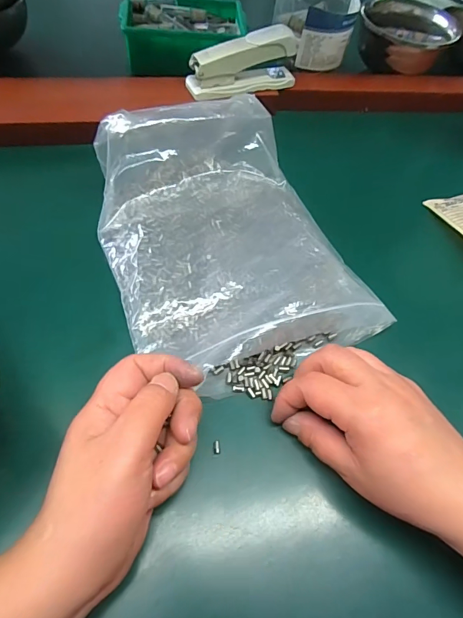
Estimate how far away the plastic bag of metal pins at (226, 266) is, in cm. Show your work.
Edges: (103, 119), (272, 397)
True span ≈ 25.8 cm
Span in the image = √((272 − 103)² + (397 − 119)²) = 325 px
Focal length ≈ 400 px
Depth = focal length × true span / span in the image = 400 × 25.8 / 325 = 31.8 cm
